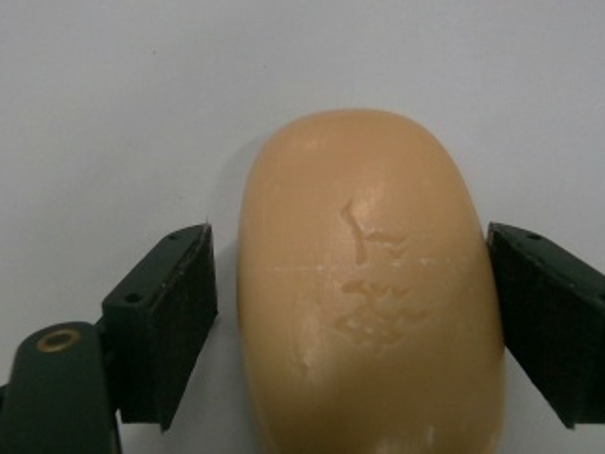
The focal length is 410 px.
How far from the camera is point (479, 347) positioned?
2.87 inches

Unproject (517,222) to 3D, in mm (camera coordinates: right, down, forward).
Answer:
(61, -1, 116)

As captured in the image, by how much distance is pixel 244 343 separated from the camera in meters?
0.078

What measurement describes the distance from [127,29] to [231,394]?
4.71 inches

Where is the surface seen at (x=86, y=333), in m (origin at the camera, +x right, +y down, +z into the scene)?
(-0.034, 0.017, 0.065)

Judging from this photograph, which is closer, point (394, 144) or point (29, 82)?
point (394, 144)

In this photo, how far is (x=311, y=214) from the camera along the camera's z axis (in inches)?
3.56

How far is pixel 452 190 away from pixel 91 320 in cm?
9.3

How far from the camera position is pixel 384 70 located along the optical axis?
0.132 metres

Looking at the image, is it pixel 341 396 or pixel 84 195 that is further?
pixel 84 195

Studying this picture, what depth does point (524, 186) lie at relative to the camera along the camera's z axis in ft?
0.393

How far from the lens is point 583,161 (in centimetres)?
12.3

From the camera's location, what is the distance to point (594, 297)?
6.4 centimetres

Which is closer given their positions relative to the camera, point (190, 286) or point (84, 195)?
point (190, 286)

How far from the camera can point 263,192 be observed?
0.086m

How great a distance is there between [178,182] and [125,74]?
0.140 feet

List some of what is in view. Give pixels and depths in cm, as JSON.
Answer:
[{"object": "peach soap bar", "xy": [371, 284], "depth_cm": 7.8}]

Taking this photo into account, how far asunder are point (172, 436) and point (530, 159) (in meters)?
0.125
